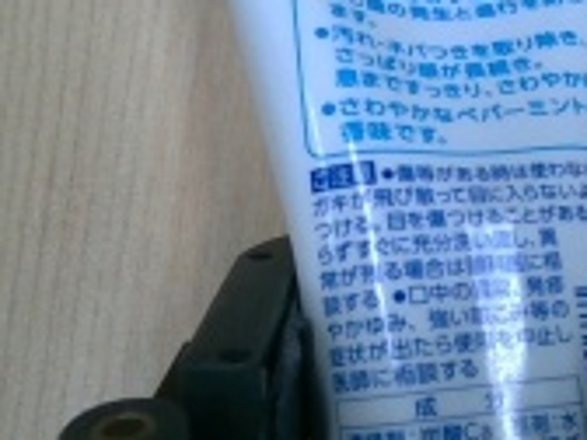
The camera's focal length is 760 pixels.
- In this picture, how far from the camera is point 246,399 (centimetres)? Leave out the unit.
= 6.8
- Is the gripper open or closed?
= It's not possible to tell, because only part of the black gripper is in view.
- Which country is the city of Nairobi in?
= Nairobi is in Kenya.
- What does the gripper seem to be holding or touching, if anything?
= A white tube with blue Japanese text
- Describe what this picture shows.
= A close-up of a white tube printed with blue Japanese text, next to a black gripper part, with a light wood-grain surface behind them.
